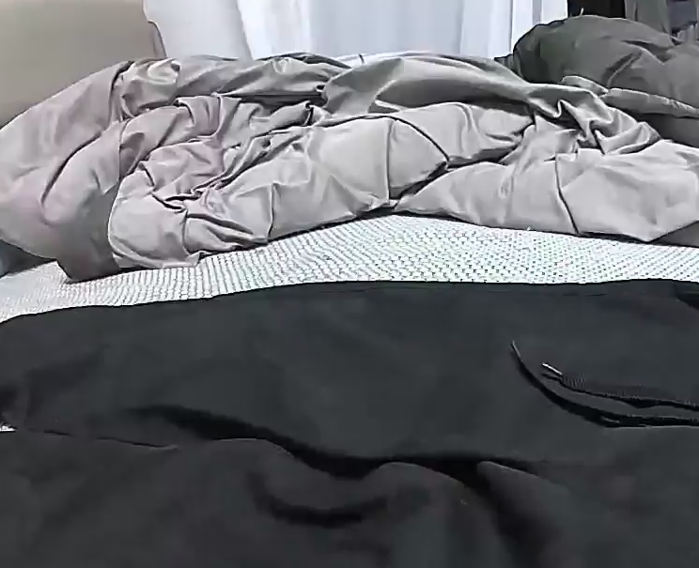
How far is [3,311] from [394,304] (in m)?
0.56

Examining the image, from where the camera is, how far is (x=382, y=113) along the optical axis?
0.89 metres

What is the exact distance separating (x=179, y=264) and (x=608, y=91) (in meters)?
0.62

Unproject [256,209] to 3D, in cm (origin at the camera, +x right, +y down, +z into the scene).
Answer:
(-12.8, -10.4, 78.9)

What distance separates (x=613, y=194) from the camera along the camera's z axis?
2.076 feet

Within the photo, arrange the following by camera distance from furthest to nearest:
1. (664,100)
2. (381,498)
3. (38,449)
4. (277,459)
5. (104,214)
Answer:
(104,214) → (664,100) → (38,449) → (277,459) → (381,498)

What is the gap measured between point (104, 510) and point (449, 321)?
9.83 inches

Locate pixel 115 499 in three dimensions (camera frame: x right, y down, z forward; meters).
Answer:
(-0.105, 0.084, 0.223)

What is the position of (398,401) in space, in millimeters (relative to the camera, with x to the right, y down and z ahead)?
(24, 57, 277)

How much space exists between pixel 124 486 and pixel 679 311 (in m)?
0.37

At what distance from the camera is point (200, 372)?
33.9cm

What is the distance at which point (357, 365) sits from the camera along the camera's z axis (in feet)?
1.08

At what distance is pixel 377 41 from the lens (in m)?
1.88

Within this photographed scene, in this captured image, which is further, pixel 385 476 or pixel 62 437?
pixel 62 437

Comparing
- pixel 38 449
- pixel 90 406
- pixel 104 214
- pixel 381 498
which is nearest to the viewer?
pixel 381 498

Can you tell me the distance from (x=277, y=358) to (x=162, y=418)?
0.08 meters

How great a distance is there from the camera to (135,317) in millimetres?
488

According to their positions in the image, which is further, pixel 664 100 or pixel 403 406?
pixel 664 100

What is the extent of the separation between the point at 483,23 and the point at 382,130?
1.15 meters

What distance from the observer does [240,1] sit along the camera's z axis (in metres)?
1.89

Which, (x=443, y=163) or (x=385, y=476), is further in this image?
(x=443, y=163)

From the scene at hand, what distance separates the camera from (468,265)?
1.818 ft

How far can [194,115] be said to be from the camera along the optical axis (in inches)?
38.63
